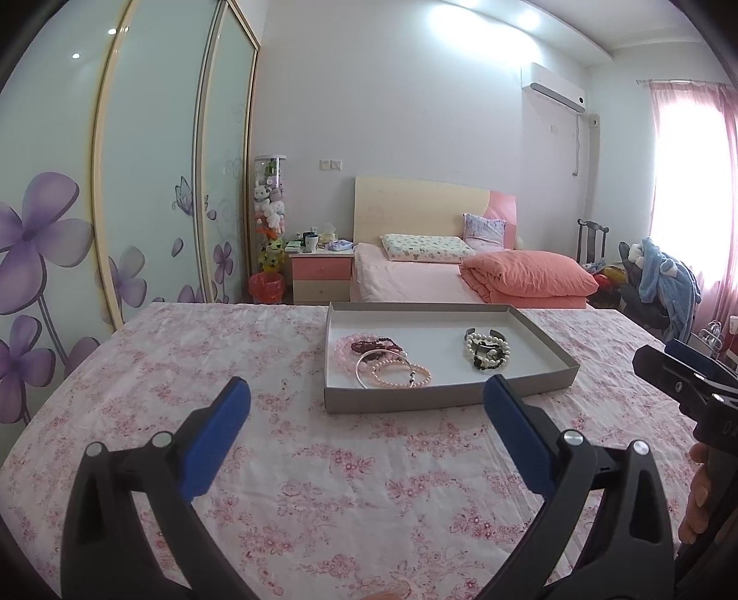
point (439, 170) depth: 2.19 m
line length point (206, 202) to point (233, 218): 0.48 m
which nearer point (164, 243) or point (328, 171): point (164, 243)
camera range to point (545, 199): 2.37 m
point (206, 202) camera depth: 1.36 m
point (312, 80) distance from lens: 1.77 m
